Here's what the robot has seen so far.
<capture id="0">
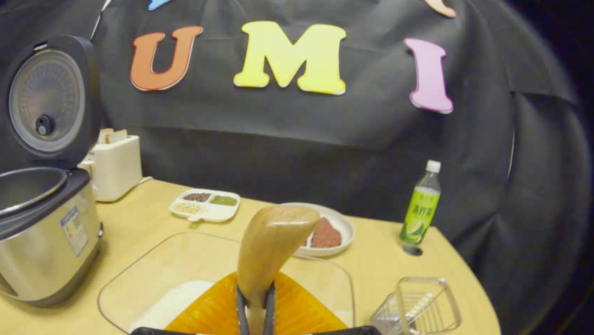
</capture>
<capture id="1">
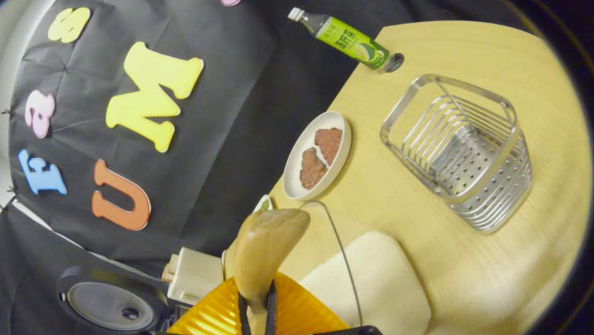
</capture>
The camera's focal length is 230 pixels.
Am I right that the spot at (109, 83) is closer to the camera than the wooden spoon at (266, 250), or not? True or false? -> False.
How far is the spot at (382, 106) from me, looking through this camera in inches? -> 15.9 inches.
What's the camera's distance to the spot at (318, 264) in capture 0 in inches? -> 14.6 inches.
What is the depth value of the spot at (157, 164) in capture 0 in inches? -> 27.5 inches.
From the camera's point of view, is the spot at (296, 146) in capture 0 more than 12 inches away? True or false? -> True.
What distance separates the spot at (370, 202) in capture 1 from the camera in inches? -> 12.6 inches.
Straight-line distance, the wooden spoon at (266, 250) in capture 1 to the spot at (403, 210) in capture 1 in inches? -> 8.8 inches.
